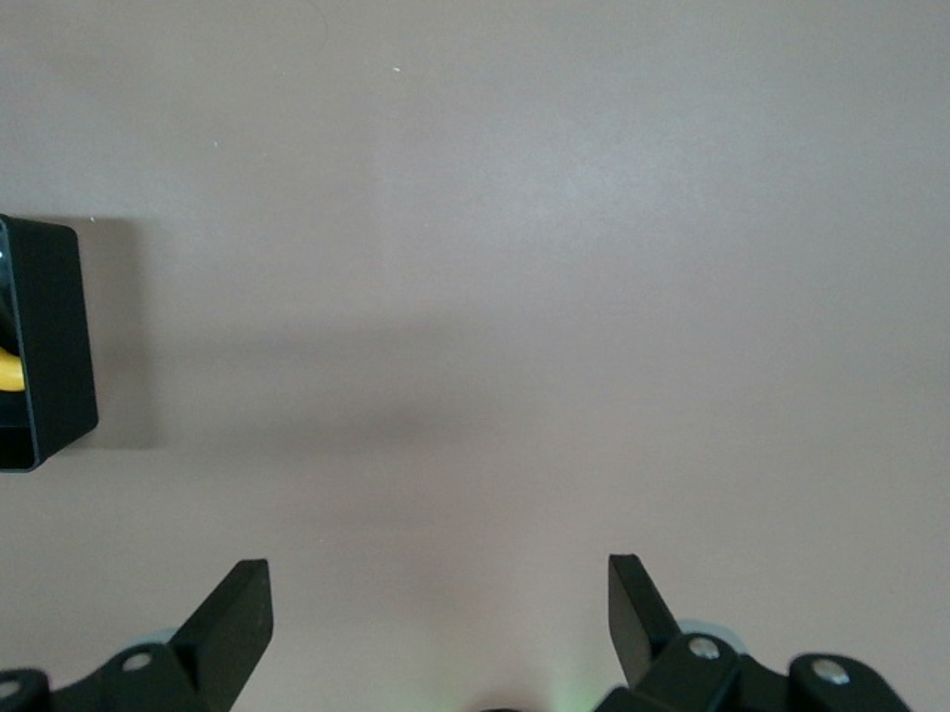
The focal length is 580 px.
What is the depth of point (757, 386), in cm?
61.7
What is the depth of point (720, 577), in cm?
66.1
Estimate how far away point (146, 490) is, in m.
0.66
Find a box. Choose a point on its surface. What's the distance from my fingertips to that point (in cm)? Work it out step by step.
Where the fingertips would meet: at (440, 567), depth ≈ 16.4 cm
Box: at (48, 341), depth ≈ 54.3 cm
Forward = object depth − fingertip depth = 54.3 − 16.4 = 37.9 cm
Right of the fingertips ≈ -40.0 cm
Down from the fingertips ≈ -7.5 cm
Straight-line distance = √(forward² + right² + down²) = √(37.9² + (-40.0)² + (-7.5)²) = 55.6 cm
